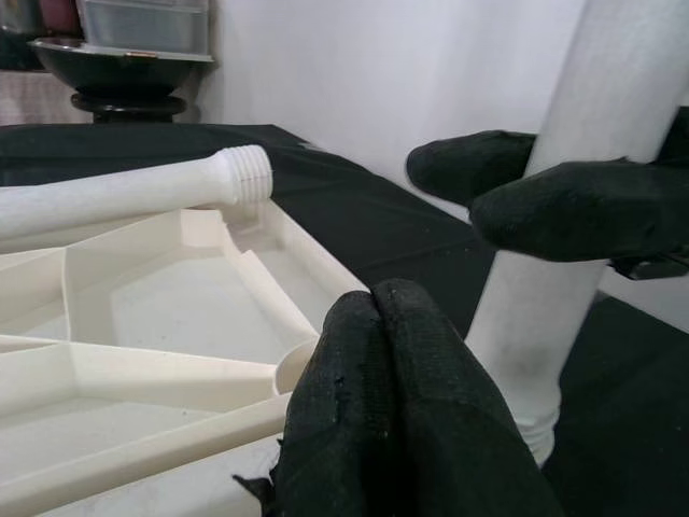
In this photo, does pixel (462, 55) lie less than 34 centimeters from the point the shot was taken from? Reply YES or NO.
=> NO
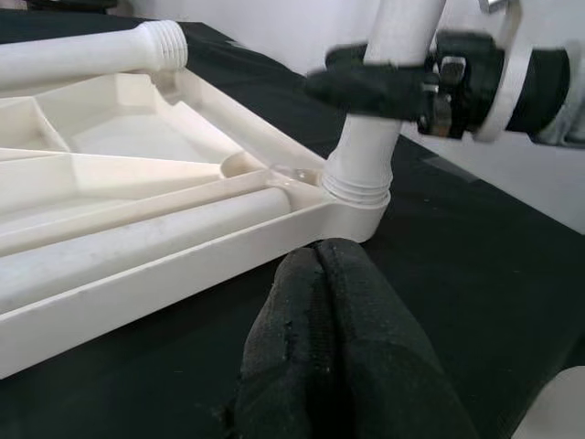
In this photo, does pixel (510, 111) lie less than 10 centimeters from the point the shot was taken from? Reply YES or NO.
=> NO
